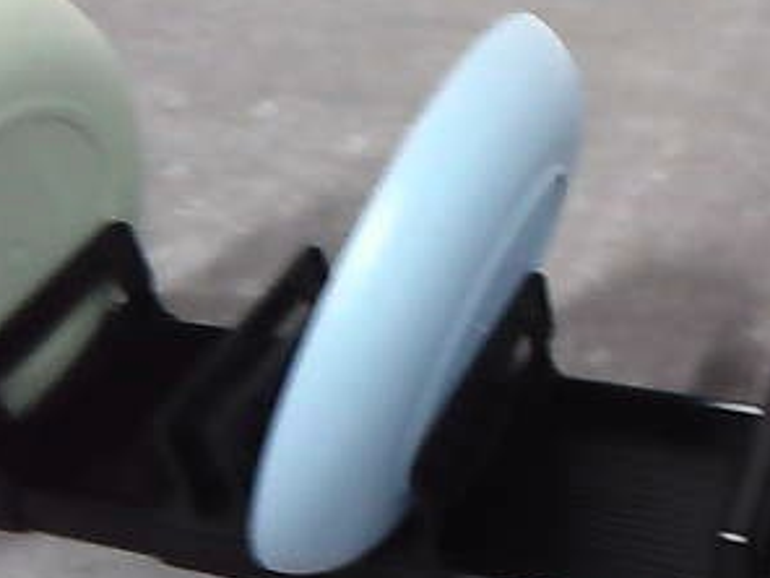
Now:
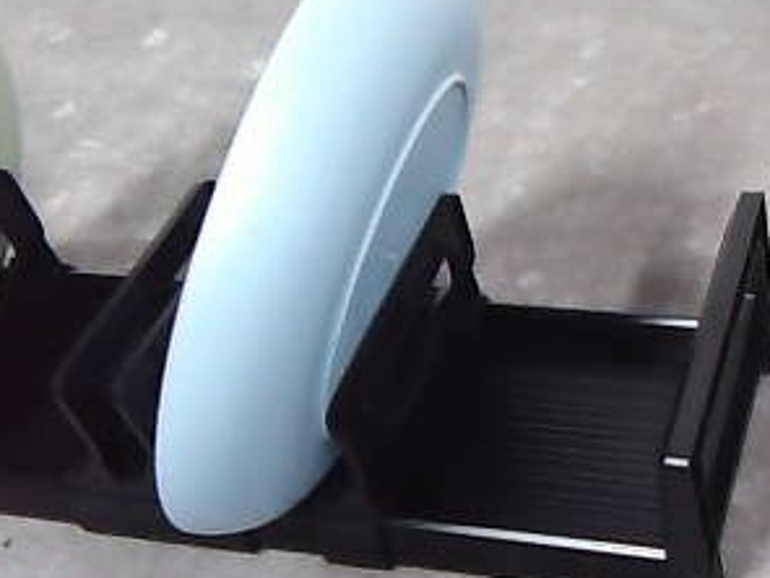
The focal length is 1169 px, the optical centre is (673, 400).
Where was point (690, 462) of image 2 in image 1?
[746, 538]
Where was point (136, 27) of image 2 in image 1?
[247, 98]
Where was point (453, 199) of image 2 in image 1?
[538, 277]
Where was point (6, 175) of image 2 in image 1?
[125, 227]
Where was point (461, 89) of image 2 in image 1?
[562, 181]
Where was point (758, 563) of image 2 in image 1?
out of view
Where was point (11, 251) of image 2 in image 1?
[122, 296]
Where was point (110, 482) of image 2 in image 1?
[194, 520]
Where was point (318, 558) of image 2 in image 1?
out of view
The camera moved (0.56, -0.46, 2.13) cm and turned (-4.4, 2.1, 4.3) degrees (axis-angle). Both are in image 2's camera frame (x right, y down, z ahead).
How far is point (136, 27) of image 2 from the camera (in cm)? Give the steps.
Same point in image 1: (247, 98)
Lens distortion: small
Without the rotation = (247, 98) rotated by (4.4, -2.1, -4.3) degrees = (162, 31)
Disparity in x = 162 - 136 = 26 px
Pixels from centre = 162 - 673 = -511 px
Depth = (focal length · move right - pixels from centre · move ahead) / disparity = (1169 · 0.56 - (-511) · 2.13) / 26 = (654.64 - (-1088.43)) / 26 = 1743.07 / 26 = 67.0 cm
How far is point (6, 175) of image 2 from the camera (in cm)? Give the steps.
Same point in image 1: (125, 227)
Lens distortion: small
Without the rotation = (125, 227) rotated by (4.4, -2.1, -4.3) degrees = (49, 175)
Disparity in x = 49 - 6 = 43 px
Pixels from centre = 49 - 673 = -624 px
Depth = (focal length · move right - pixels from centre · move ahead) / disparity = (1169 · 0.56 - (-624) · 2.13) / 43 = (654.64 - (-1329.12)) / 43 = 1983.76 / 43 = 46.1 cm
